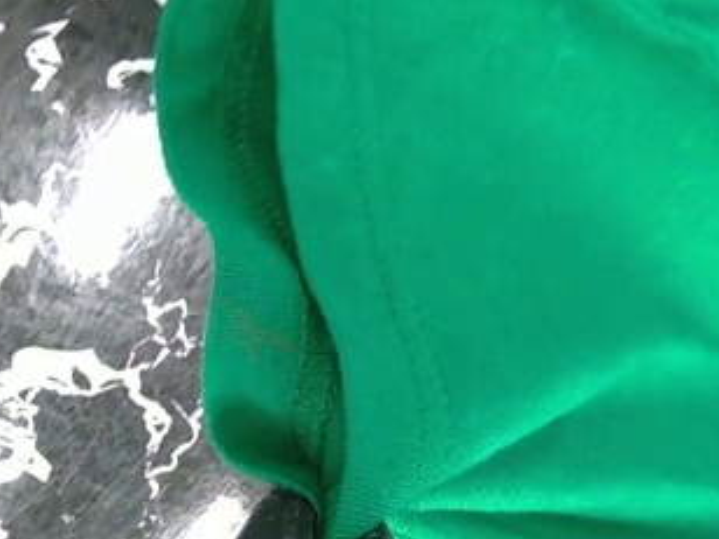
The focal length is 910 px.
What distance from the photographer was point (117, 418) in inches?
8.79

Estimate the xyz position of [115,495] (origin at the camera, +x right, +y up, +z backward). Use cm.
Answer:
(-6.5, -6.0, -23.7)

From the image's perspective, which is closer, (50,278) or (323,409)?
(323,409)

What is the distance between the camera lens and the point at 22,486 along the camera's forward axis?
0.228 m

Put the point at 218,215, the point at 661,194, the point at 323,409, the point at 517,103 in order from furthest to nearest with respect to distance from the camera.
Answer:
the point at 661,194 > the point at 517,103 > the point at 218,215 > the point at 323,409

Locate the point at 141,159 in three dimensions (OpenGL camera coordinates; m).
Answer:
(-0.045, 0.022, -0.189)

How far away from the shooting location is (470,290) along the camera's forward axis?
194 mm

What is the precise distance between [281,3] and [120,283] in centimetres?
7.5

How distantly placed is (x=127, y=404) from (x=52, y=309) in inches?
1.31

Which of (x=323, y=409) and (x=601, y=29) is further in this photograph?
(x=601, y=29)

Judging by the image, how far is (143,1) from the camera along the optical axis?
0.567ft

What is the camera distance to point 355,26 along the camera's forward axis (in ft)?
0.564

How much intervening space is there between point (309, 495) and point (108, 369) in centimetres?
10.0

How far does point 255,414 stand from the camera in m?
0.140

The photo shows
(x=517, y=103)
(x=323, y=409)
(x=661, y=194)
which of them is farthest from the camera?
(x=661, y=194)

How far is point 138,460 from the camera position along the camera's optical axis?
0.762ft

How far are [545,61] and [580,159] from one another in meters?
0.024

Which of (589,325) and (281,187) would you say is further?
(589,325)

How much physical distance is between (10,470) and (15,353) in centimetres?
3.7

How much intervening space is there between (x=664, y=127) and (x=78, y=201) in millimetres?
127

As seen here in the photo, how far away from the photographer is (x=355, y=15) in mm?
171

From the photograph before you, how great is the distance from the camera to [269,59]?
0.172 meters

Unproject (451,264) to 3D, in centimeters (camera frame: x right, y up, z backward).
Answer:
(1.9, 0.1, -19.0)
